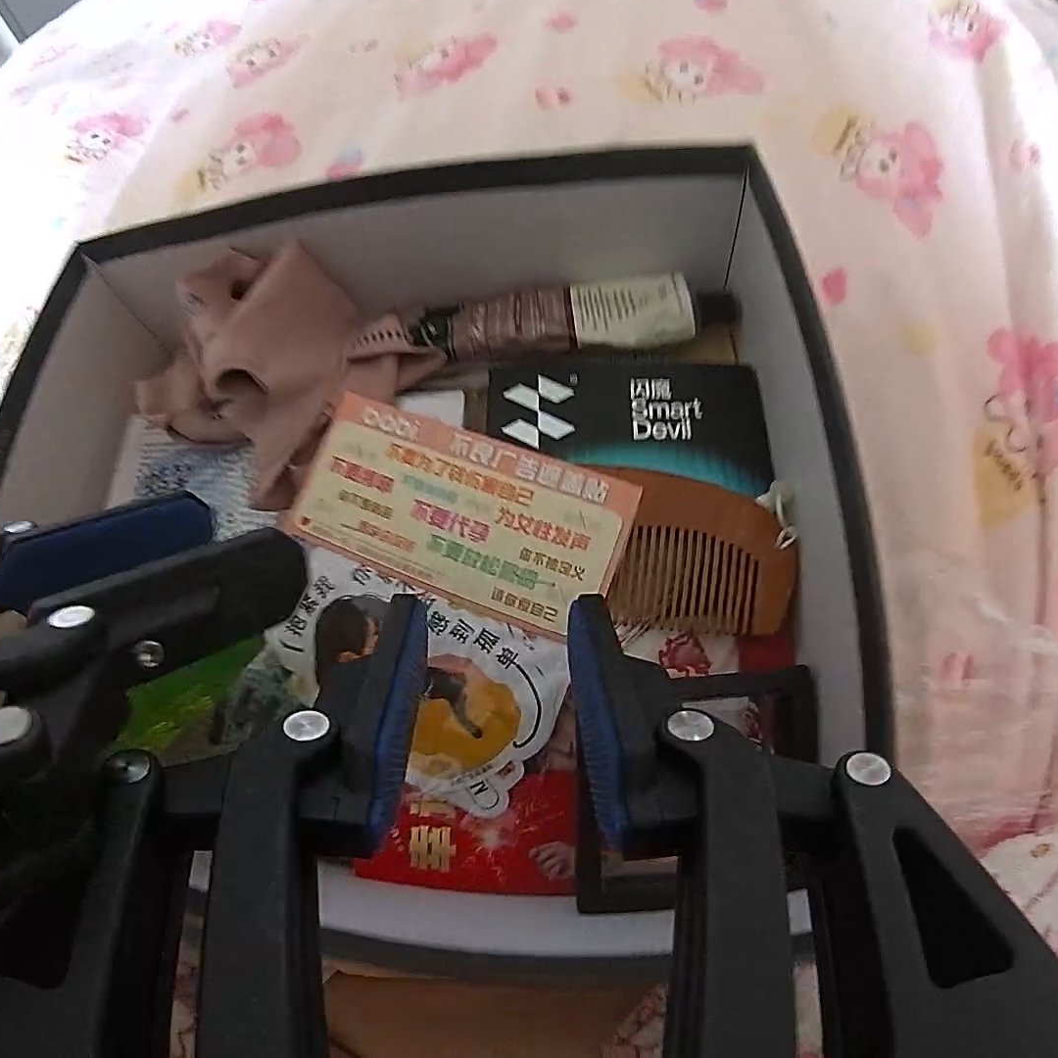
Any idea how wide the orange printed card at <505, 529> is? No need to be exact.

approximately 0.05 m

For the log: distance between the orange printed card at <505, 529> and the wooden comb at <701, 564>? No need to be exact.

approximately 0.06 m

